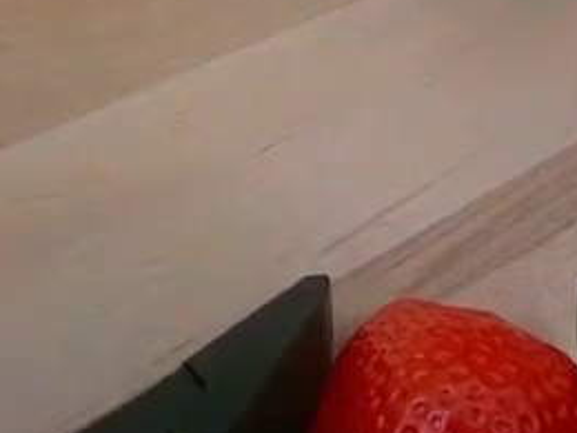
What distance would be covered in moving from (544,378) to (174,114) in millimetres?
72

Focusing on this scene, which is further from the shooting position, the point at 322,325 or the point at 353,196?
the point at 353,196

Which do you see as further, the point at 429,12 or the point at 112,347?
the point at 429,12

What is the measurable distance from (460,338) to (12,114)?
79mm

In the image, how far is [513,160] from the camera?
0.405 ft

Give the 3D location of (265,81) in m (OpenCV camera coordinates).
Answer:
(-0.004, -0.024, 0.126)

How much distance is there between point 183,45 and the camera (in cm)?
12.7

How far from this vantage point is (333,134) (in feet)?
0.404

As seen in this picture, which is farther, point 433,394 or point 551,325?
point 551,325

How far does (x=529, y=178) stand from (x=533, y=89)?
1.8 centimetres

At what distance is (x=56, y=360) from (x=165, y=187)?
0.098 ft

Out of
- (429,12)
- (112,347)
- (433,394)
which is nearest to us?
(433,394)

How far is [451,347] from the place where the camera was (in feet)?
0.289

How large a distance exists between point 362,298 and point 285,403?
1.52 inches

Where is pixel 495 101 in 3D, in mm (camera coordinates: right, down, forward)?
(38, -21, 127)

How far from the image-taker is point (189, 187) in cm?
11.9

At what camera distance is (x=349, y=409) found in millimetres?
87

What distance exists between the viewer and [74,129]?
12.1 centimetres

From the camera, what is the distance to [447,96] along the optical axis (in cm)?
12.7

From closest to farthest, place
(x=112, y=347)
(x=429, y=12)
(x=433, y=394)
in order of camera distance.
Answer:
(x=433, y=394) < (x=112, y=347) < (x=429, y=12)

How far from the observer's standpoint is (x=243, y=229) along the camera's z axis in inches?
4.60

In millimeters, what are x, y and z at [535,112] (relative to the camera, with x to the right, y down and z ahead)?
(46, -19, 127)
